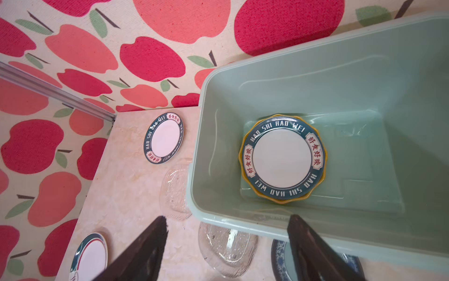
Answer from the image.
so is the mint-green plastic bin seen at [218, 102] within 10 cm of the fingertips in a straight line or what?
(A) No
(B) Yes
Answer: A
Which way — left or right — should the gripper slide to line up with the yellow scalloped plate seen at [243, 174]?
(A) left
(B) right
Answer: B
Down or up in the picture: which way must the yellow scalloped plate seen at [243, 174] go to end up at the mint-green plastic bin seen at [218, 102]?
(A) up
(B) down
Answer: A
Would a 10 cm advance of the gripper push its fingertips past the spot where they're even with the yellow scalloped plate seen at [243, 174]?
(A) No
(B) Yes
Answer: A
